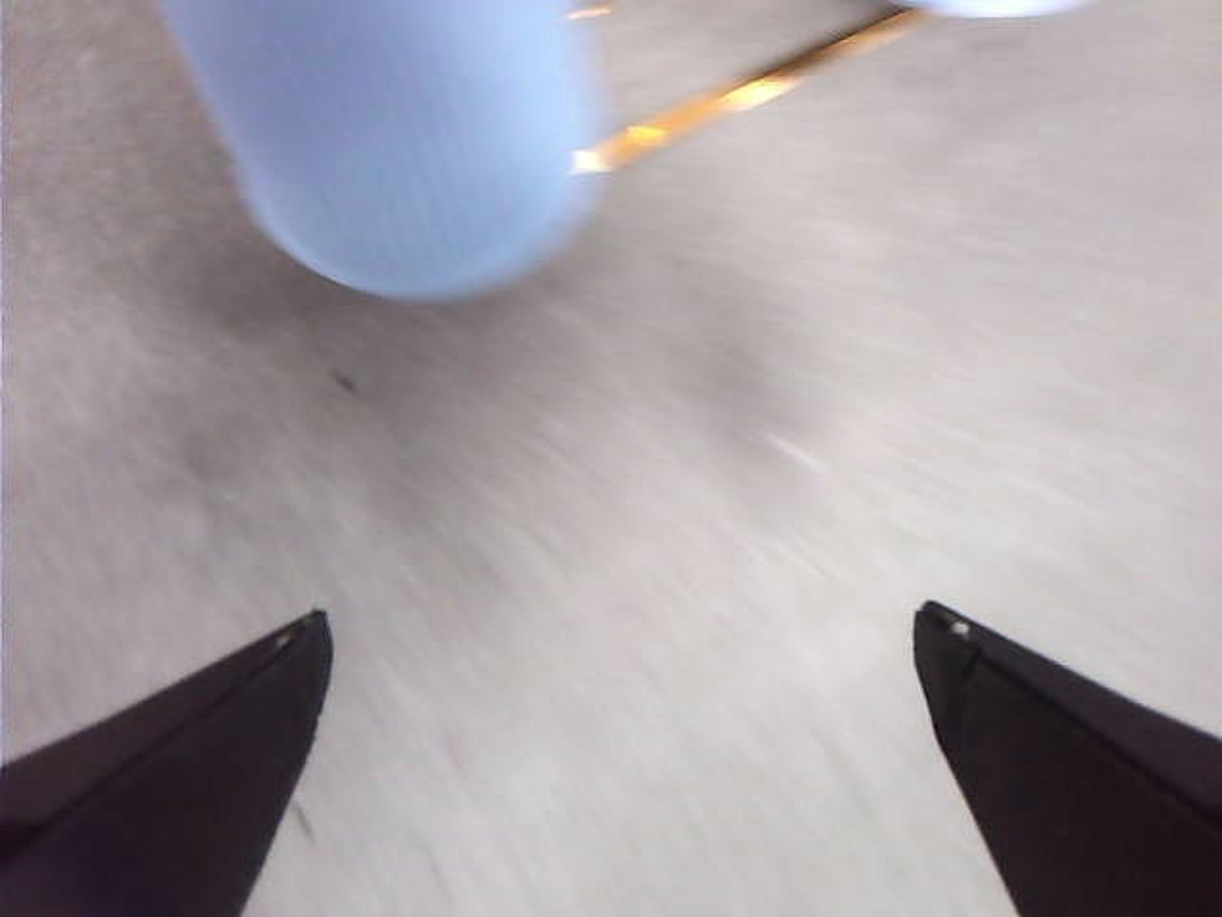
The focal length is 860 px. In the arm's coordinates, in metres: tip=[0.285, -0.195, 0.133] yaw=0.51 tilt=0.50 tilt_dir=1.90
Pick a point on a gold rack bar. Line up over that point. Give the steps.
Gold rack bar: at (745, 98)
Where the gripper would land: (584, 606)
Gap right in the picture: about 0.048 m
Gap up in the picture: about 0.156 m
Picture right, in the arm's axes = (cos(yaw), sin(yaw)) = (cos(0.51), sin(0.51)) = (0.873, 0.488)
Picture up, in the arm's axes = (-sin(yaw), cos(yaw)) = (-0.488, 0.873)
Move = gap right * picture right + gap up * picture up = 0.048 * (0.873, 0.488) + 0.156 * (-0.488, 0.873) = (-0.034, 0.160) m
New position = tip + move = (0.285, -0.195) + (-0.034, 0.160) = (0.251, -0.035) m
Length of the move = sqrt((-0.034)^2 + 0.160^2) = 0.164 m
Lined up before moving (within 0.02 m)? 0.164 >= 0.02, so no
